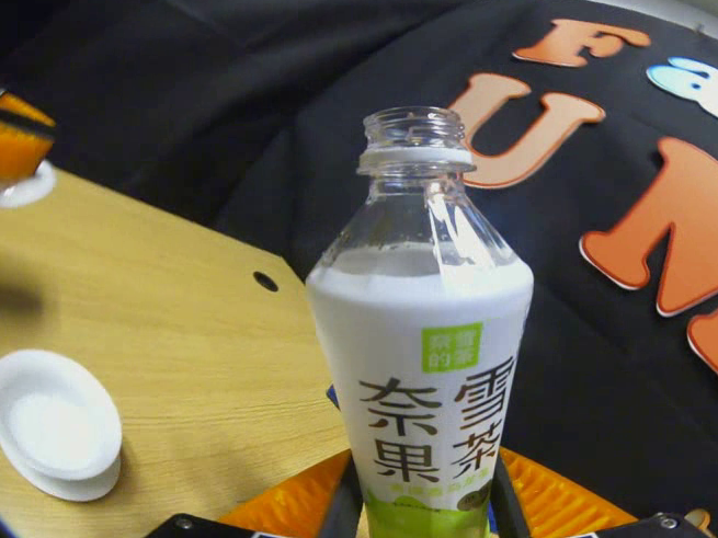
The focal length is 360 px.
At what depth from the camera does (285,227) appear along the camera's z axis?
2.409 ft

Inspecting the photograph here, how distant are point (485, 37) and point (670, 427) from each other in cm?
96.4

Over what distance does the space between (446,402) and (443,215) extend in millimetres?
52

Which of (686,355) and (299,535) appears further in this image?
(686,355)

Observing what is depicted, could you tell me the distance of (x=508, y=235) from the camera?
511 mm

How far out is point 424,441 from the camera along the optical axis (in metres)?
0.08

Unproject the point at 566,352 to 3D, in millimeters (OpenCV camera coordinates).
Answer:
(288, 130, 418)

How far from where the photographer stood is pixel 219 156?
70.9 cm

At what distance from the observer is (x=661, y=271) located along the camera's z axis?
356 millimetres

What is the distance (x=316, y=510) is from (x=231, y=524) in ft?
0.10

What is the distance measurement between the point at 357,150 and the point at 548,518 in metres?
0.69

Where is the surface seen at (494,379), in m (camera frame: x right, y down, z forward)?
(0.033, 0.031, 0.079)

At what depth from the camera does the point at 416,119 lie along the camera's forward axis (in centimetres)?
8.2

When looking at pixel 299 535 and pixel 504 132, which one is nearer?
pixel 299 535

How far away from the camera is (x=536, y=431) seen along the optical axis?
41.4 centimetres

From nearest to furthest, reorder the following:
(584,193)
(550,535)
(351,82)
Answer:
(550,535) → (584,193) → (351,82)

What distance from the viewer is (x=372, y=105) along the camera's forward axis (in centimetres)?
66.7

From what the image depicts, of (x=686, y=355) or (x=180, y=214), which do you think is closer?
(x=686, y=355)

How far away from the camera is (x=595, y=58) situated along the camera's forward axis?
49.4 centimetres

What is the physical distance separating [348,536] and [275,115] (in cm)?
78.7

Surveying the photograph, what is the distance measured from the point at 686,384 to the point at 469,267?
0.49m

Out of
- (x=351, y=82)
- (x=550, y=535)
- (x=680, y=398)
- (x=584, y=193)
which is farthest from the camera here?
(x=351, y=82)

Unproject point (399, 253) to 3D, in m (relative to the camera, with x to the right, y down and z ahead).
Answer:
(0.009, -0.004, 0.078)
